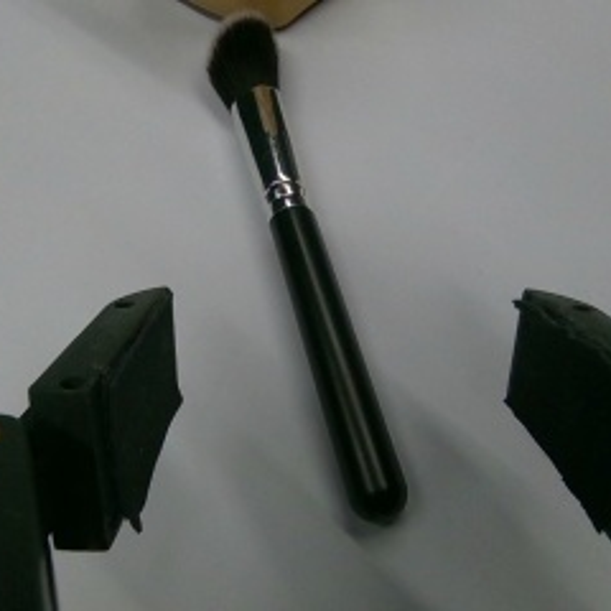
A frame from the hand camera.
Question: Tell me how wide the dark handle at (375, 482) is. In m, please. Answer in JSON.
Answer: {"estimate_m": 0.01}

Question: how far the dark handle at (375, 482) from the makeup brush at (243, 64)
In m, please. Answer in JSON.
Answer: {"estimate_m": 0.12}

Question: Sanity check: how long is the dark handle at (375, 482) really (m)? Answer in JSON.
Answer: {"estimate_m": 0.07}

